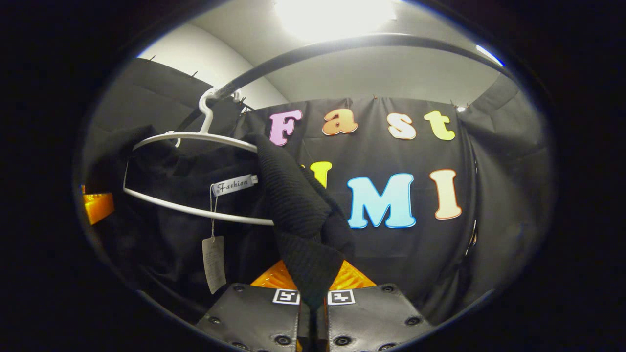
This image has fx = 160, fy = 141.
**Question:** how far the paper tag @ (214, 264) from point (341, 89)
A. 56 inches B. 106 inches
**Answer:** B.

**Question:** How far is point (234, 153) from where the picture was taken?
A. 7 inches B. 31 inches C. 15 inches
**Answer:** A.

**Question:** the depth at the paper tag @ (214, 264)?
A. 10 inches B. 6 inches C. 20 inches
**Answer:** B.

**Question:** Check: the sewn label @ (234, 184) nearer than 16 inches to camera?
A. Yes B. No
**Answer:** A.

